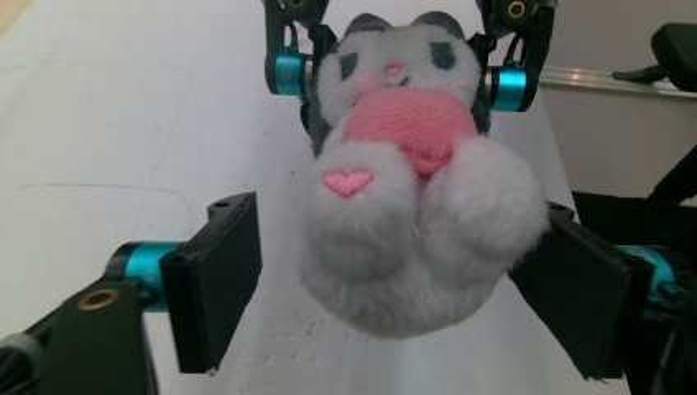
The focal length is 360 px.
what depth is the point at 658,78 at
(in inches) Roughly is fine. 48 inches
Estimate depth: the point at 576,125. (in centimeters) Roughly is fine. 114 centimeters
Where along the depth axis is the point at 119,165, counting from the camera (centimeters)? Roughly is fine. 27 centimeters
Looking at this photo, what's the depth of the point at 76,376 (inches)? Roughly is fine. 2 inches
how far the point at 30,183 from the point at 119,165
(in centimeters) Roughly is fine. 6 centimeters
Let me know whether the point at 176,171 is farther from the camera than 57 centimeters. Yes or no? no
